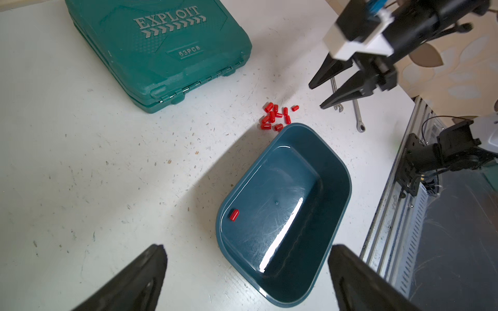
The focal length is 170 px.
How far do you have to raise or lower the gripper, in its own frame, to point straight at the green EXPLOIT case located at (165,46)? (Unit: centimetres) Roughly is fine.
11 up
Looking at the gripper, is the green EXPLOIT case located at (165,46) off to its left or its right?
left
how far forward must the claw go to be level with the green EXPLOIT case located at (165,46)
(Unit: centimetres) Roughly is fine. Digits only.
25
